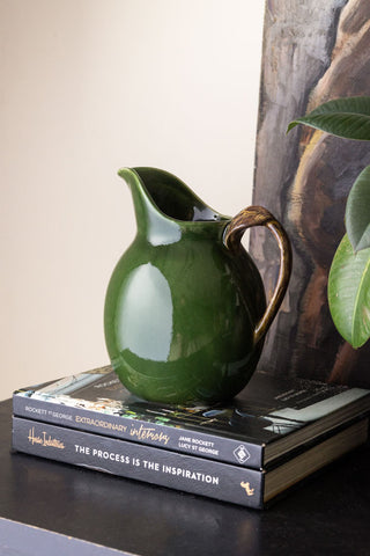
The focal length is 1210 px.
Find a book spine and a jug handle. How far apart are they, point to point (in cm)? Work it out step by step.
Book spine: pixel (140, 461), depth ≈ 111.2 cm
Jug handle: pixel (285, 256), depth ≈ 115.0 cm
Gap in the image plane ≈ 23.3 cm
Depth gap = 115.0 − 111.2 = 3.8 cm
Straight-line distance = √(gap in the image plane² + depth gap²) = √(23.3² + 3.8²) = 23.6 cm
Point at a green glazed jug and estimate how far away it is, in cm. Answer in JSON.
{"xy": [187, 295], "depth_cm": 112.6}
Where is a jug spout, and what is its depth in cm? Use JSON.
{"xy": [164, 204], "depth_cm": 122.2}
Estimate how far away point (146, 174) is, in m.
1.207
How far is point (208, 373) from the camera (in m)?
1.138
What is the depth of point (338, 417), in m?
1.172
